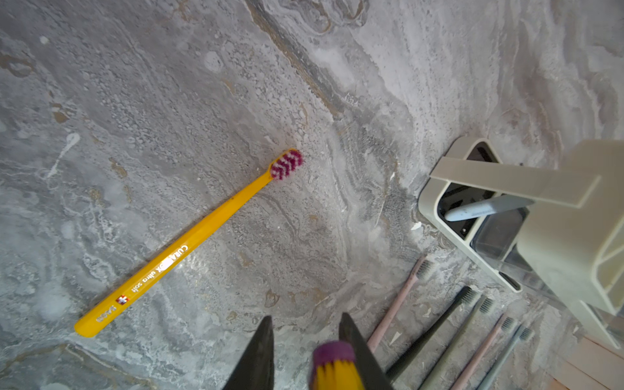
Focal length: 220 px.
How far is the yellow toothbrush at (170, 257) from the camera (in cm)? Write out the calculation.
True size ~ 17.6 cm
Edge pixels: (79, 334), (299, 152)
Size in pixels = sqrt((299 - 79)**2 + (334 - 152)**2) = 286 px
Distance = focal length * true size / size in pixels = 220 * 17.6 / 286 = 13.5 cm
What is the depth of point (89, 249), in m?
0.134
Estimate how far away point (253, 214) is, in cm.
16.1
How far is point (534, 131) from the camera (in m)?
0.238
